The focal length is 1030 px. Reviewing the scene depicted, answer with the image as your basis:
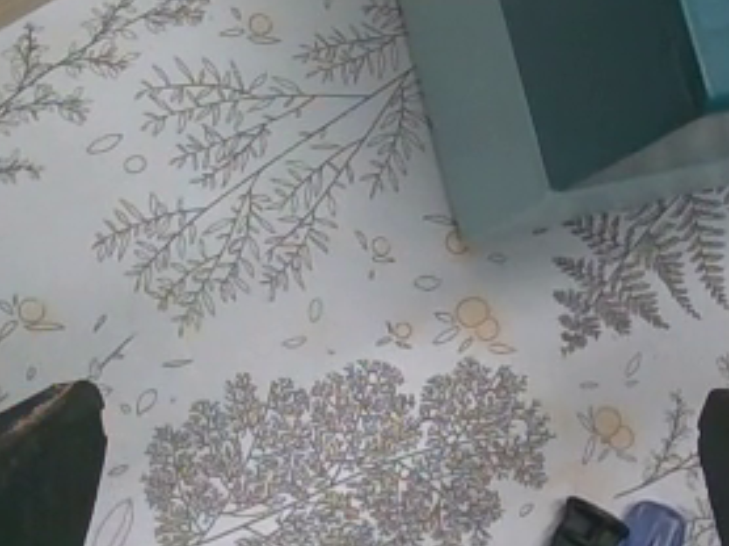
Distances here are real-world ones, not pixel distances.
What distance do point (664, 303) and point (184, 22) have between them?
0.188 metres

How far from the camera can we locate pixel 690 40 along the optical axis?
0.189 meters

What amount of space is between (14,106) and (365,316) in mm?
127

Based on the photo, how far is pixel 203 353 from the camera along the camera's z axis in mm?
324

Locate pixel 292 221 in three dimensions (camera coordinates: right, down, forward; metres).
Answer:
(-0.023, -0.016, 0.335)

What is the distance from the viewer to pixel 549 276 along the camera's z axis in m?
0.349

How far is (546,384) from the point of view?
34.4 cm

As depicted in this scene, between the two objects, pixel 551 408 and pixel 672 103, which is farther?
pixel 551 408

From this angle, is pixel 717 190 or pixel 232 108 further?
pixel 717 190

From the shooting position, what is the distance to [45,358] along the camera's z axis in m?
0.315

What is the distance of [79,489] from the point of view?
0.471 ft

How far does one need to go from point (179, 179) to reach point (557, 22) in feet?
0.464

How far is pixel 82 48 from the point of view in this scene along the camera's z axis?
32.9cm

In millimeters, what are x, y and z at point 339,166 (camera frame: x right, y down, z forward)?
(-8, -35, 340)

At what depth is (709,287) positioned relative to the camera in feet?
1.180

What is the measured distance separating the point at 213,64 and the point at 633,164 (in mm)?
155

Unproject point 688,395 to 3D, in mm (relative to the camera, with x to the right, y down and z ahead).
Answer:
(113, 42, 353)

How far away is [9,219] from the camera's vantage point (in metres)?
0.318

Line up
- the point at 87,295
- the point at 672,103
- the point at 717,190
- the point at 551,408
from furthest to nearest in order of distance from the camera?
the point at 717,190
the point at 551,408
the point at 87,295
the point at 672,103

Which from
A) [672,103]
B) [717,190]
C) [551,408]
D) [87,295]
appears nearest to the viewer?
[672,103]

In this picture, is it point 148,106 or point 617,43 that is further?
point 148,106

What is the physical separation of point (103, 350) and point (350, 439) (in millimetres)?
81

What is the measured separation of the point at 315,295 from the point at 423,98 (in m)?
0.076
